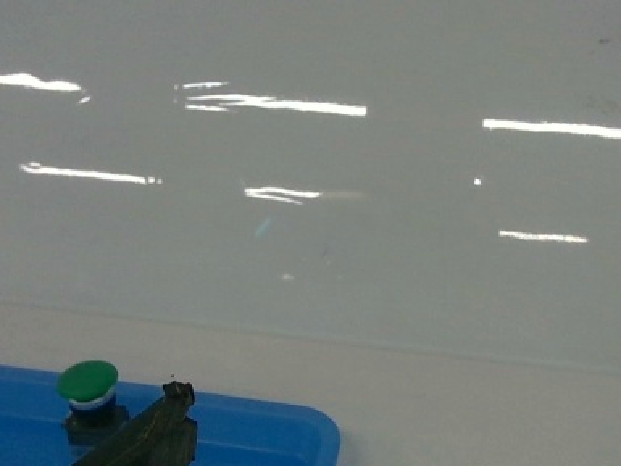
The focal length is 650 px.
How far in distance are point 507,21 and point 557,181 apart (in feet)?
0.49

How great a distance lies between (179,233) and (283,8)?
0.762 ft

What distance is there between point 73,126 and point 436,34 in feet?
1.18

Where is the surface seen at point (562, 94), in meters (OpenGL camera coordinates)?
(0.226, 0.125, -0.560)

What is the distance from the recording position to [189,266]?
0.65 m

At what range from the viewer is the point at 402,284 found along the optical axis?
1.974 feet

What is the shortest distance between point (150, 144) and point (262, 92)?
12.1cm

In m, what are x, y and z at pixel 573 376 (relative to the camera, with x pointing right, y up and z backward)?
(0.237, -0.130, -0.550)

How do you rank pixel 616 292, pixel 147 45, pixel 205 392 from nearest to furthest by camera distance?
1. pixel 205 392
2. pixel 616 292
3. pixel 147 45

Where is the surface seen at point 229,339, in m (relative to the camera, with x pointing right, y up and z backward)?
(-0.075, -0.102, -0.619)

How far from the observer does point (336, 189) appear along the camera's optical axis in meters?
0.61

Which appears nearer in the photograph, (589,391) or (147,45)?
(589,391)

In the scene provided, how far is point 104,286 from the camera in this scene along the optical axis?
67.2 centimetres

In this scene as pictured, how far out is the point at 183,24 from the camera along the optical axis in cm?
62.3

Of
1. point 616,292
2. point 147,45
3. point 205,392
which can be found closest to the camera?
point 205,392

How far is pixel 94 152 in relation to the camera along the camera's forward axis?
66.1cm

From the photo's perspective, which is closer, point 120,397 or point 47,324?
point 120,397

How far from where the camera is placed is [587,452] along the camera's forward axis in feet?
1.54

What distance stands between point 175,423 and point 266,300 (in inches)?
21.27

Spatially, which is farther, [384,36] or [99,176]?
[99,176]

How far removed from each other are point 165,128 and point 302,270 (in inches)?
7.39

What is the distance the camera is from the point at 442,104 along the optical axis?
22.85 inches

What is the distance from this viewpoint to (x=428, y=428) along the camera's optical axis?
499mm
